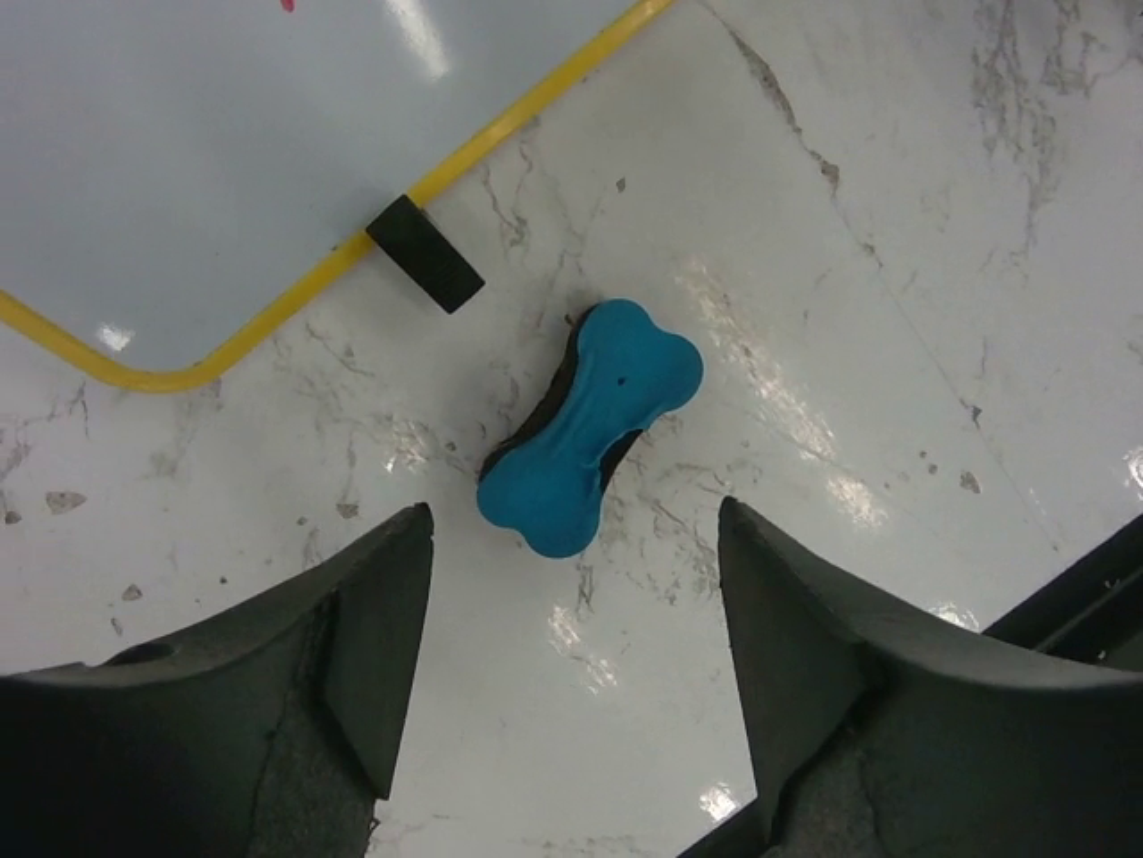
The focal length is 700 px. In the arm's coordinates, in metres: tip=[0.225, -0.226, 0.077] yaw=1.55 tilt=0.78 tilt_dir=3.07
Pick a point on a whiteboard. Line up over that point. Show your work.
Whiteboard: pixel (161, 143)
Spot straight below the gripper: (567, 480)
Offset right in the image ≈ -0.095 m
Offset up in the image ≈ 0.084 m
Image right, in the arm's axes = (cos(yaw), sin(yaw)) = (cos(1.55), sin(1.55)) = (0.021, 1.000)
Image up, in the arm's axes = (-sin(yaw), cos(yaw)) = (-1.000, 0.021)
Move = offset right × image right + offset up × image up = -0.095 × (0.021, 1.000) + 0.084 × (-1.000, 0.021) = (-0.086, -0.093) m
Goal = tip + move = (0.225, -0.226) + (-0.086, -0.093) = (0.139, -0.319) m
Length of the move = √((-0.086)² + (-0.093)²) = 0.127 m
Lined up already (within 0.02 m)? 0.127 ≥ 0.02, so no
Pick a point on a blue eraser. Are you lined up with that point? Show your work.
Blue eraser: pixel (625, 374)
Spot straight below the gripper: (567, 480)
Offset right in the image ≈ 0.016 m
Offset up in the image ≈ 0.029 m
Image right, in the arm's axes = (cos(yaw), sin(yaw)) = (cos(1.55), sin(1.55)) = (0.021, 1.000)
Image up, in the arm's axes = (-sin(yaw), cos(yaw)) = (-1.000, 0.021)
Move = offset right × image right + offset up × image up = 0.016 × (0.021, 1.000) + 0.029 × (-1.000, 0.021) = (-0.029, 0.017) m
Goal = tip + move = (0.225, -0.226) + (-0.029, 0.017) = (0.196, -0.209) m
Length of the move = √((-0.029)² + 0.017²) = 0.034 m
Lined up (within 0.02 m)? 0.034 ≥ 0.02, so no
